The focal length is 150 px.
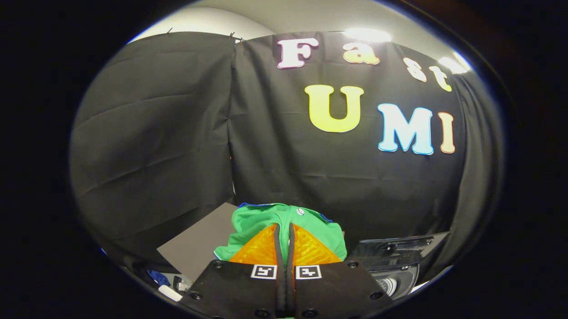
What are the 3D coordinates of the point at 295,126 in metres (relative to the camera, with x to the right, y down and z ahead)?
(0.065, -0.217, 0.833)

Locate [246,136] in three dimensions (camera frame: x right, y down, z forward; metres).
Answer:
(-0.225, -0.164, 0.877)

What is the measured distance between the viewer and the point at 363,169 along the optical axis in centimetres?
74.1

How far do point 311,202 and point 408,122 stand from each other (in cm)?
81.6

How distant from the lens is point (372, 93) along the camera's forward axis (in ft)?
2.16

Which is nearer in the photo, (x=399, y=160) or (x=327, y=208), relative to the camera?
(x=399, y=160)

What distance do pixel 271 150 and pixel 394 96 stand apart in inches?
33.06

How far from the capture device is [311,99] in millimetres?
782

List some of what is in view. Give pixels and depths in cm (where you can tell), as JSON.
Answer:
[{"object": "dark top-loading washing machine", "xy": [395, 274]}, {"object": "grey flat board", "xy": [202, 244], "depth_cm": 25.5}]

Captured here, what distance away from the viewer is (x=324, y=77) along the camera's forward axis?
73.7 centimetres

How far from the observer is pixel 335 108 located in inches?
29.83

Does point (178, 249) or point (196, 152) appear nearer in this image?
point (178, 249)

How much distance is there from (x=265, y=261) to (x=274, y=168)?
847 mm

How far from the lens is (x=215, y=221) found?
0.35 m

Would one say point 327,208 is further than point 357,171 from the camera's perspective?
Yes

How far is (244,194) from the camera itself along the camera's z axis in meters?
0.96

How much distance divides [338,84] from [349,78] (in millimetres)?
85

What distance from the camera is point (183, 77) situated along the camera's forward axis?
579 millimetres
